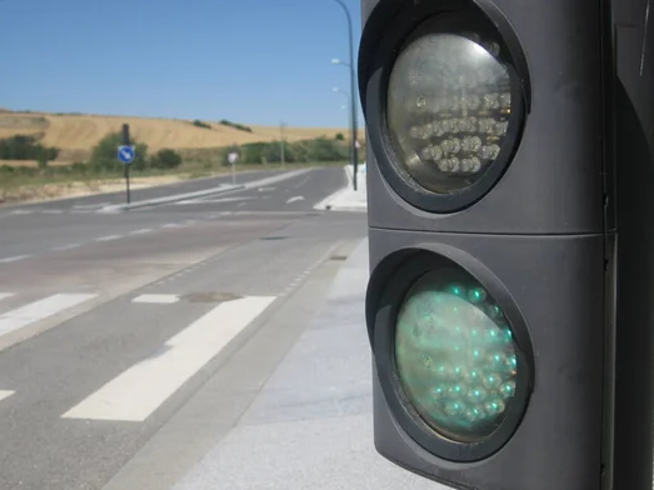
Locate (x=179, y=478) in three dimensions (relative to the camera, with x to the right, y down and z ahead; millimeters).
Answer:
(-752, 1189, 4066)

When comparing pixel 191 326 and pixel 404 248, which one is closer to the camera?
pixel 404 248

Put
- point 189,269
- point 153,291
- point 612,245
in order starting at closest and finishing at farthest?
point 612,245, point 153,291, point 189,269

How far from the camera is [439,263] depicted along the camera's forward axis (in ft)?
4.20

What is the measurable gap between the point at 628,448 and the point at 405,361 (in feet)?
1.34

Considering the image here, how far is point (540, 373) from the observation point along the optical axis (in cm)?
119

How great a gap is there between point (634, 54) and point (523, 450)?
656 millimetres

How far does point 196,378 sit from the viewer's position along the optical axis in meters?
6.10

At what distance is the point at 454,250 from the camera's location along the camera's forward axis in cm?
124

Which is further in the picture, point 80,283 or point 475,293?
point 80,283

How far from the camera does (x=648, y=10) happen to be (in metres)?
1.35

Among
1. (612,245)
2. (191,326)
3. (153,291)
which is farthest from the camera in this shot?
(153,291)

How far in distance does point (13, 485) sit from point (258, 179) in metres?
57.6

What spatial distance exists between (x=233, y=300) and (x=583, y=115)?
8499 millimetres

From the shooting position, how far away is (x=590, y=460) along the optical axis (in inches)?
48.4

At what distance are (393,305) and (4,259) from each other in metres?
13.9

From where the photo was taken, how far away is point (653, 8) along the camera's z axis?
4.49ft

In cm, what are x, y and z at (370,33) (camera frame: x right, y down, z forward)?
(7, -36, 138)

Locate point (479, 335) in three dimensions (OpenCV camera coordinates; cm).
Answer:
(24, 14, 127)

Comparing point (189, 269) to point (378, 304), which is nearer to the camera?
point (378, 304)

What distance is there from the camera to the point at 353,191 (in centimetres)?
3719

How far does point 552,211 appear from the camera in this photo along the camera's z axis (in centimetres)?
117

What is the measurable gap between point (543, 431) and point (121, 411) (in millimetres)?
4415
